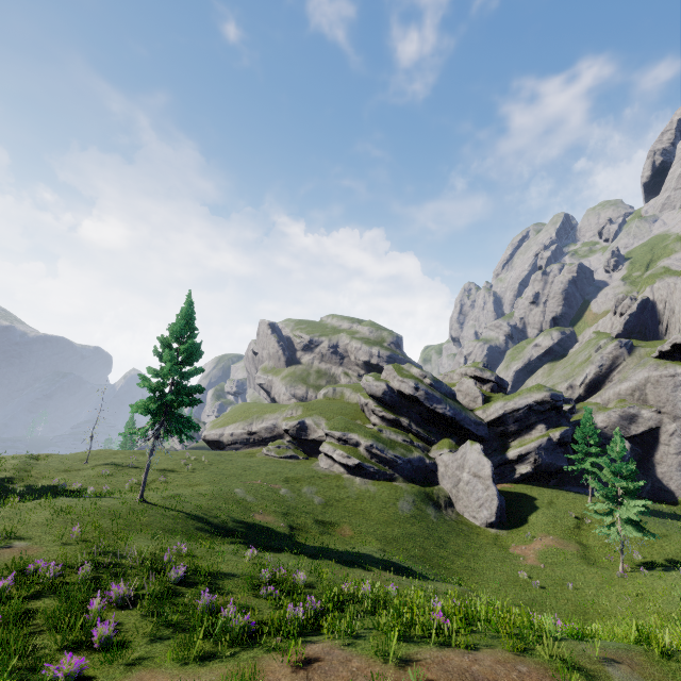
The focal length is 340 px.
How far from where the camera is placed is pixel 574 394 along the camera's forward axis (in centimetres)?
5988

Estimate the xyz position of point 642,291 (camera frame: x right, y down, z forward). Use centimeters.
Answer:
(6489, -1064, 7325)

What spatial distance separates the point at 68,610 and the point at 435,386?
4490cm

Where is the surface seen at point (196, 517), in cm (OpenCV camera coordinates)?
(-993, 1220, 2345)

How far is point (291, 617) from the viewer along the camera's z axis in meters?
10.4

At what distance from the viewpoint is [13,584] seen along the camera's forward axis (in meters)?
11.9

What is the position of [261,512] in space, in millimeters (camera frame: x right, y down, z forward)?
(-6566, 14234, 28203)

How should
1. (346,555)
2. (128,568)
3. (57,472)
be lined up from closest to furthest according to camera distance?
1. (128,568)
2. (346,555)
3. (57,472)

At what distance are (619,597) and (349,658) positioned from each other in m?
26.8

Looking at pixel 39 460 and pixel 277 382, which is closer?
pixel 39 460

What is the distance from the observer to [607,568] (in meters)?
28.4

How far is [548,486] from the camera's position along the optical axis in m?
45.1

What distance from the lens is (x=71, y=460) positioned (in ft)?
118

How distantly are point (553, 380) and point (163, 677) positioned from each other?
7248 centimetres

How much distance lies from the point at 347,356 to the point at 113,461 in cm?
4886

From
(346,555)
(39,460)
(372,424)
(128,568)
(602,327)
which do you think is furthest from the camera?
(602,327)

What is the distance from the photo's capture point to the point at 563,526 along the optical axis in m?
35.3

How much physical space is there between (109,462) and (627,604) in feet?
152

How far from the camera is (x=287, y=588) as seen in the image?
14.6m

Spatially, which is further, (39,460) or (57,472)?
(39,460)

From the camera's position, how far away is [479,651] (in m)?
9.26

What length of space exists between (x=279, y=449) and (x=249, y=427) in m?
9.17

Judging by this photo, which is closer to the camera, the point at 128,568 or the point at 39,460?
the point at 128,568
